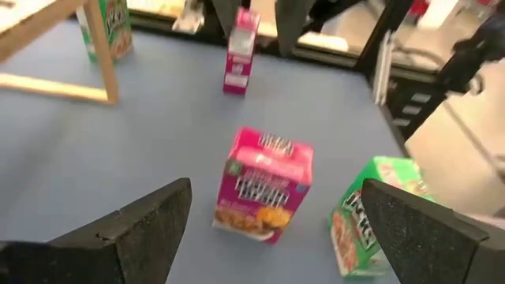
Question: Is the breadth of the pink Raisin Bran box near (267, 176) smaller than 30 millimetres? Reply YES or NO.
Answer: NO

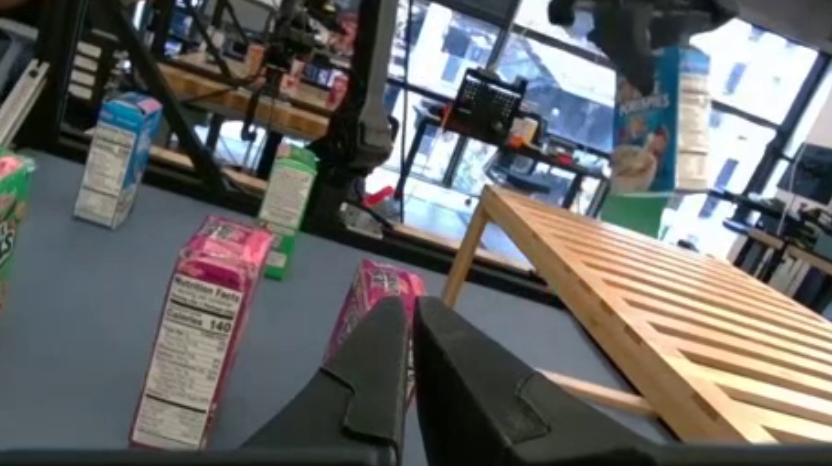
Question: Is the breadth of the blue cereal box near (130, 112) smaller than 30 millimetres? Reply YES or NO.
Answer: NO

